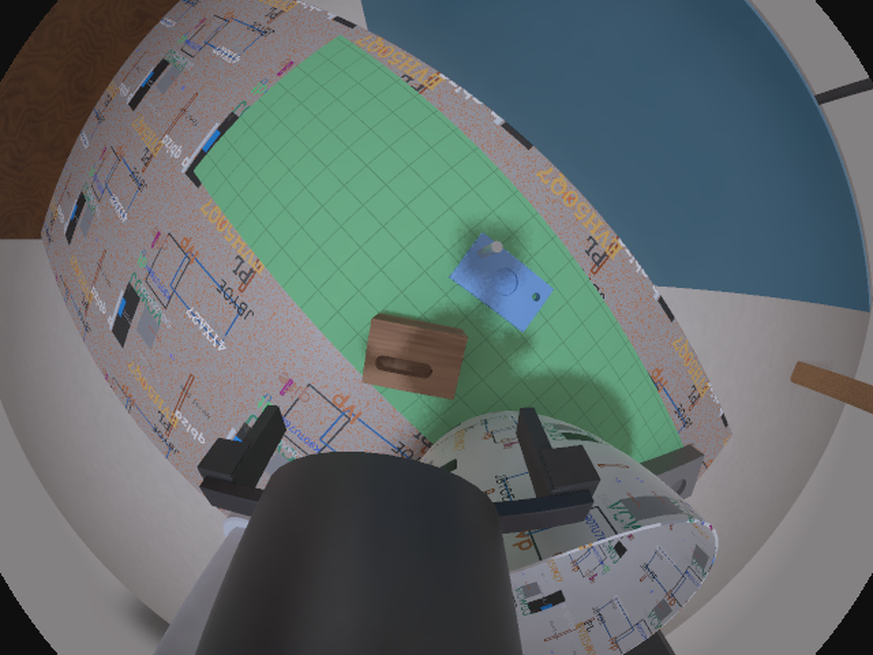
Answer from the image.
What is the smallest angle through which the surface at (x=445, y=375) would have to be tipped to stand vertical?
90 degrees

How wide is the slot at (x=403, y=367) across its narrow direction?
1.2 cm

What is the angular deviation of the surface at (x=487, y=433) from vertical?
11 degrees

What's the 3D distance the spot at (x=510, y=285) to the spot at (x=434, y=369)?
9.4 cm

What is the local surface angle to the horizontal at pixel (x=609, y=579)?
85 degrees

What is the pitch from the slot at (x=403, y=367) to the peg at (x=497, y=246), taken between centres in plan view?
10.5 cm

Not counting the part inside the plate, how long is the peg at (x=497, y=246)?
5.4 cm

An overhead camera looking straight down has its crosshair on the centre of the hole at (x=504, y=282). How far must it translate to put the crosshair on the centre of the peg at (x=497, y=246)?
3.0 cm

